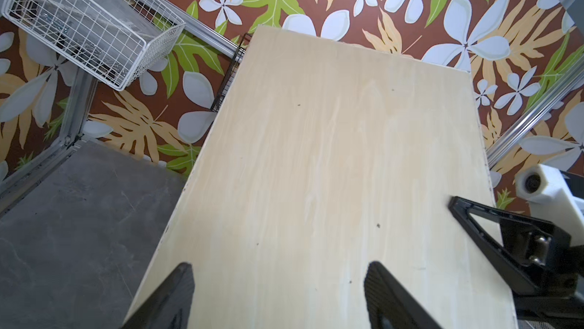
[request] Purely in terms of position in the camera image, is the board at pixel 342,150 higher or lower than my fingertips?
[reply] higher
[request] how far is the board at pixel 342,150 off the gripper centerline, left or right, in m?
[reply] 0.067 m to the right
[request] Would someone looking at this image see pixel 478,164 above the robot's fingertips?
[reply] yes
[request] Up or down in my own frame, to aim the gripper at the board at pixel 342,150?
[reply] down
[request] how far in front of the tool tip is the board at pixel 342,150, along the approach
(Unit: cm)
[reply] 16.3 cm
